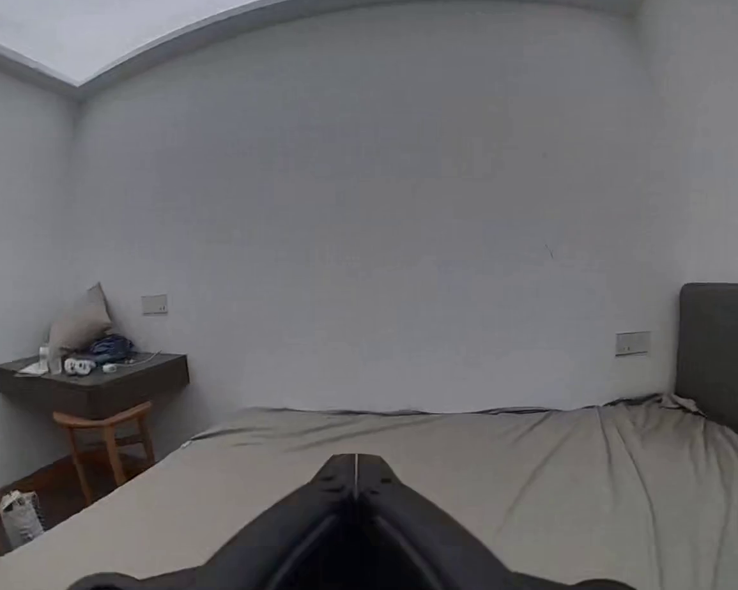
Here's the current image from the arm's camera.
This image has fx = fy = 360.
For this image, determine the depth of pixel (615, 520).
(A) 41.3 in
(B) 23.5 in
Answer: B
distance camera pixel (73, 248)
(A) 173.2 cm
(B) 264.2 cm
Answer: A
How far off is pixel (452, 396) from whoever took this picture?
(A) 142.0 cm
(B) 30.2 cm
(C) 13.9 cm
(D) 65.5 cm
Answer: A
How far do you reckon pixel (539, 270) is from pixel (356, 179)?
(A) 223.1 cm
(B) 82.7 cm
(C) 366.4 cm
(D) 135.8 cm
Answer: B
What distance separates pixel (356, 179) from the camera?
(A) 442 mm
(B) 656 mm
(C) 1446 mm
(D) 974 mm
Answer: C
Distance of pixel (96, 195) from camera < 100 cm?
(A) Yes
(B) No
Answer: B
